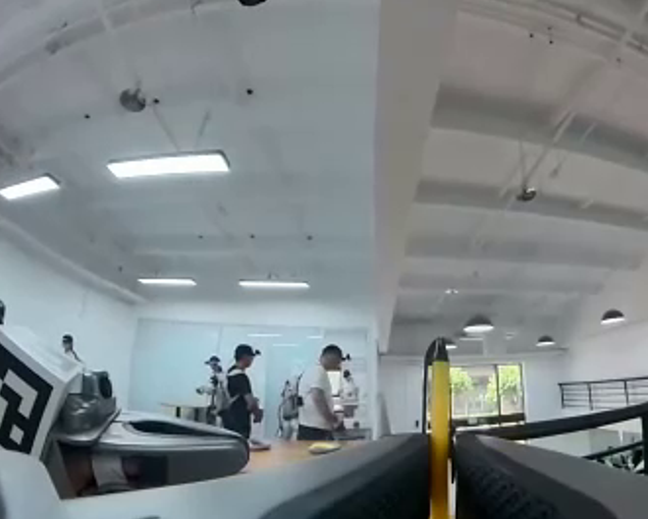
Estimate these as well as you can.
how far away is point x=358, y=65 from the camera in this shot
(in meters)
approximately 2.329 m
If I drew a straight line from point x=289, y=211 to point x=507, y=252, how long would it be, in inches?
approximately 150.6 in
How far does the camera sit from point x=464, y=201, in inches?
approximately 142.1 in
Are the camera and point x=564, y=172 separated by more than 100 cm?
yes
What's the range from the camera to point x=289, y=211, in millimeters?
approximately 4597 mm
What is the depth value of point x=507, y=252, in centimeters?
approximately 465.7 cm
